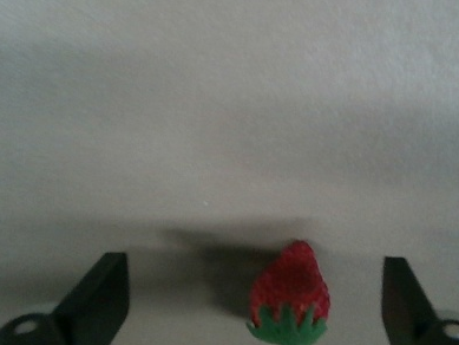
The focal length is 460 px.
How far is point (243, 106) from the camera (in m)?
0.179
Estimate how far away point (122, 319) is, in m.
0.146
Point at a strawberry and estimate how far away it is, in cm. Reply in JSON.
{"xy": [289, 301], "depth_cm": 16.0}
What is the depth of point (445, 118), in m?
0.191
